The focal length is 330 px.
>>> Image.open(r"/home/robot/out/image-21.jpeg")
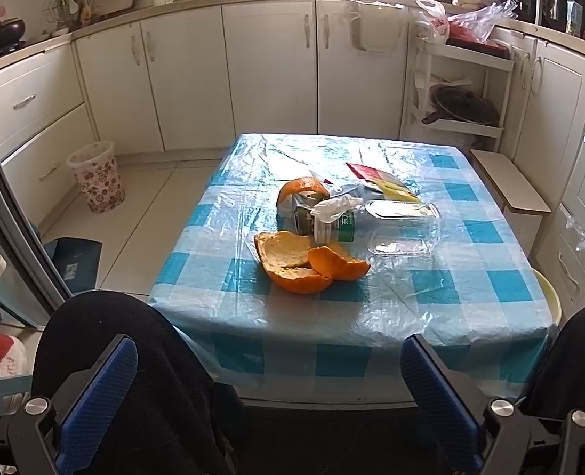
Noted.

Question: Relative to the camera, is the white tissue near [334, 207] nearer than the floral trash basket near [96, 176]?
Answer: Yes.

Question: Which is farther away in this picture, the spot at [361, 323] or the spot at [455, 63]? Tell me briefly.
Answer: The spot at [455, 63], by depth.

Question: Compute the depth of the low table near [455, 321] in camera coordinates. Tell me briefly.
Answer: Somewhere near 319 millimetres.

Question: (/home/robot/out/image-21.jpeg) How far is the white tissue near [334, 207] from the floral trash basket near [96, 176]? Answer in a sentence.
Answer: My estimate is 1134 millimetres.

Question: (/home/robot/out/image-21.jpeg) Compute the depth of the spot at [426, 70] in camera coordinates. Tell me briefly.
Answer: Depth: 971 millimetres.

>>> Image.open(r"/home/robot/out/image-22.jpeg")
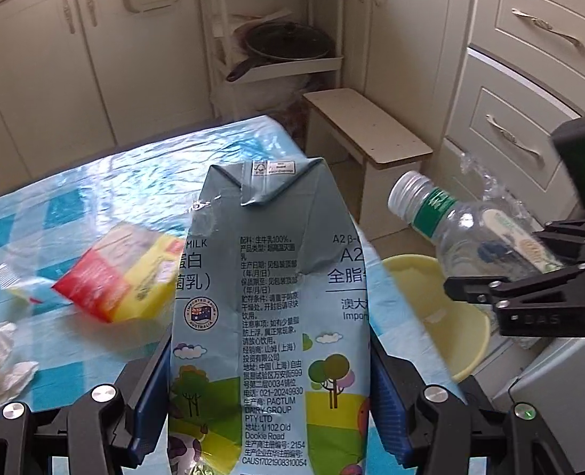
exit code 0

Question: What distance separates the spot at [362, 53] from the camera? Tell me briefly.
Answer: Roughly 821 millimetres from the viewpoint.

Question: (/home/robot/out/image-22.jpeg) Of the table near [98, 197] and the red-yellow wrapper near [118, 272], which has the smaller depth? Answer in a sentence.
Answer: The nearer one is the red-yellow wrapper.

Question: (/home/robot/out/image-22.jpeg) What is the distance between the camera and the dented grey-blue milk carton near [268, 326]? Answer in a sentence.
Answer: The camera is 94 millimetres from the dented grey-blue milk carton near [268, 326].

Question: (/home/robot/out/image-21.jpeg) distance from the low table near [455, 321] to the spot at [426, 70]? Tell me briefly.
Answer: Looks like 981 millimetres.

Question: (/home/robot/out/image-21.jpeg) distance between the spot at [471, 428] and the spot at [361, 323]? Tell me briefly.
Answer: Roughly 265 millimetres in a straight line.

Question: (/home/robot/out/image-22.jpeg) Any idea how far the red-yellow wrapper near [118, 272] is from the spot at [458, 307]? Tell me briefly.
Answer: Roughly 495 millimetres.

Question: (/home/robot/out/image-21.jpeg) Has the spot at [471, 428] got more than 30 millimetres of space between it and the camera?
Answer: Yes.

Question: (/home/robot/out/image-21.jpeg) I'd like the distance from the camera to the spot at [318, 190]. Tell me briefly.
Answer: About 442 millimetres from the camera.

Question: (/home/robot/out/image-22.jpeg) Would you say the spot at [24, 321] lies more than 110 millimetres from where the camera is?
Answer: Yes.

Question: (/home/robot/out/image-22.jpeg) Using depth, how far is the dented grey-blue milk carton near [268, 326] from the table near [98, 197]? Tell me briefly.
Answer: Somewhere around 319 millimetres.

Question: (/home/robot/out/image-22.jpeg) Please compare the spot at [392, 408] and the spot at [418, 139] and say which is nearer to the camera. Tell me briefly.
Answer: The spot at [392, 408].

